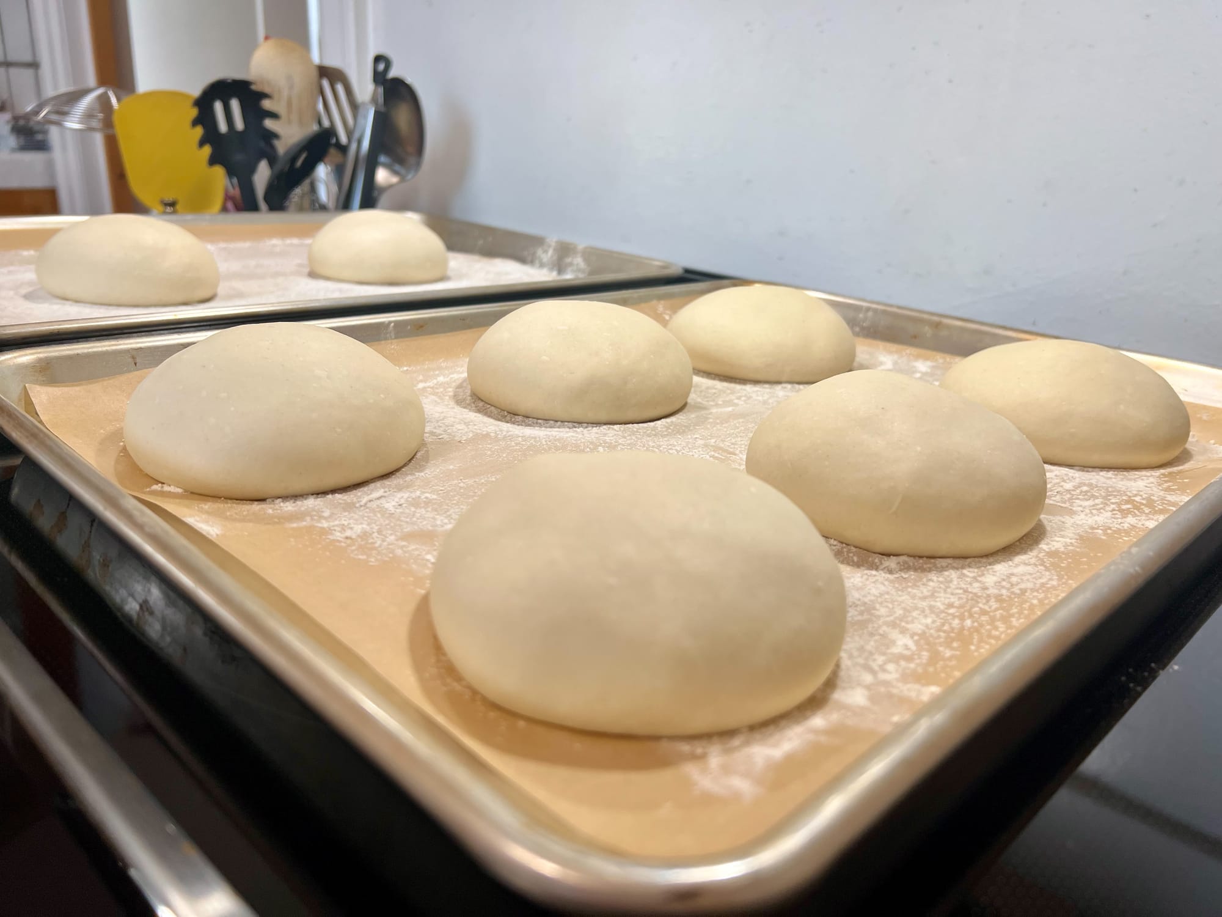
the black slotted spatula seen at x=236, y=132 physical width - 6.2 centimetres.
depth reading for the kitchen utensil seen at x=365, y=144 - 89.3 centimetres.
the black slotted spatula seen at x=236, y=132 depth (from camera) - 87.7 centimetres.
